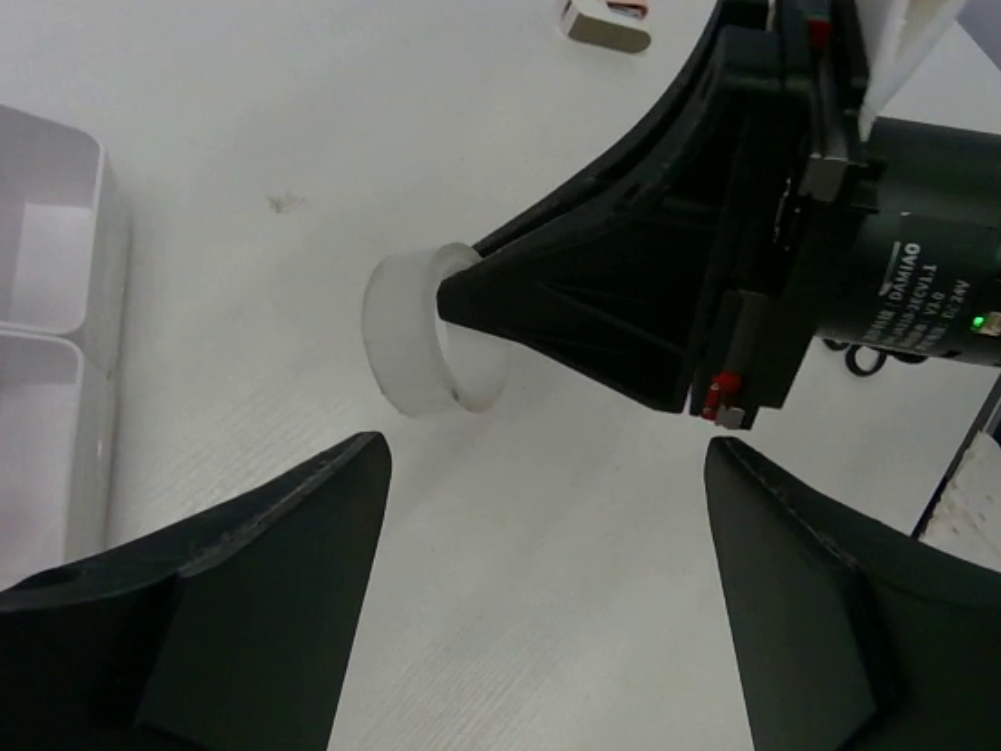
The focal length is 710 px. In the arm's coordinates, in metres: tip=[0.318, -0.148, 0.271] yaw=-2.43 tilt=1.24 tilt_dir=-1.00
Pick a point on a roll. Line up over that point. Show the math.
Roll: pixel (414, 360)
Spot straight below the gripper: (387, 544)
Gap right in the picture ≈ -0.022 m (measured in the arm's xy plane; from this camera angle, the point appears right of the landing spot)
Gap up in the picture ≈ 0.034 m
Picture right, in the arm's axes = (cos(yaw), sin(yaw)) = (cos(-2.43), sin(-2.43)) = (-0.757, -0.653)
Picture up, in the arm's axes = (-sin(yaw), cos(yaw)) = (0.653, -0.757)
Move = gap right × picture right + gap up × picture up = -0.022 × (-0.757, -0.653) + 0.034 × (0.653, -0.757) = (0.039, -0.011) m
Target = tip + move = (0.318, -0.148) + (0.039, -0.011) = (0.357, -0.159) m
Distance to move = √(0.039² + (-0.011)²) = 0.041 m
Already lined up (within 0.02 m)? 0.041 ≥ 0.02, so no
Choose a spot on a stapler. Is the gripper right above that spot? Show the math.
Stapler: pixel (602, 17)
Spot straight below the gripper: (387, 544)
Gap right in the picture ≈ 0.107 m
Gap up in the picture ≈ 0.353 m
Picture right, in the arm's axes = (cos(yaw), sin(yaw)) = (cos(-2.43), sin(-2.43)) = (-0.757, -0.653)
Picture up, in the arm's axes = (-sin(yaw), cos(yaw)) = (0.653, -0.757)
Move = gap right × picture right + gap up × picture up = 0.107 × (-0.757, -0.653) + 0.353 × (0.653, -0.757) = (0.150, -0.337) m
Target = tip + move = (0.318, -0.148) + (0.150, -0.337) = (0.468, -0.485) m
Distance to move = √(0.150² + (-0.337)²) = 0.369 m
Lined up (within 0.02 m)? 0.369 ≥ 0.02, so no
